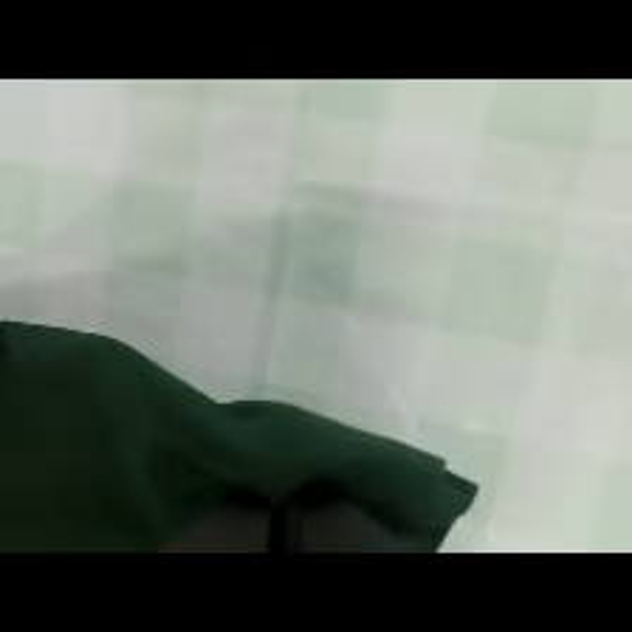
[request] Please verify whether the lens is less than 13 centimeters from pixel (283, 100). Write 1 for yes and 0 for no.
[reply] 0
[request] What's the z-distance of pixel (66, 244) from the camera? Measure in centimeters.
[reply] I'd estimate 31.2 centimeters.
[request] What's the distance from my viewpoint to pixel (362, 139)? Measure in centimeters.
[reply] About 26.8 centimeters.
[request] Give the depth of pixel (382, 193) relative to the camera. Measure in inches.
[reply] It's roughly 10.5 inches from the lens.
